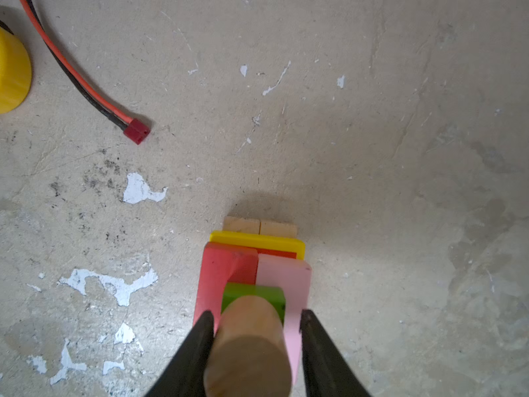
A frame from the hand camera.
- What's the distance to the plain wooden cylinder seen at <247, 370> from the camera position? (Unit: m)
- 0.072m from the camera.
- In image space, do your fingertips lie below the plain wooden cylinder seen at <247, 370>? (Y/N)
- N.
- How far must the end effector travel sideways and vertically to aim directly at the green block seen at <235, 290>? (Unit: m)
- Jog 0.009m left and 0.001m up.
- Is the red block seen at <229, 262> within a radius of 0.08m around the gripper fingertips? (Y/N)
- Y.
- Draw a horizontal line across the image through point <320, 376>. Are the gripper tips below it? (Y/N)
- N.
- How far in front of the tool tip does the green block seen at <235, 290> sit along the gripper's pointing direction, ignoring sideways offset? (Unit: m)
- About 0.016m.
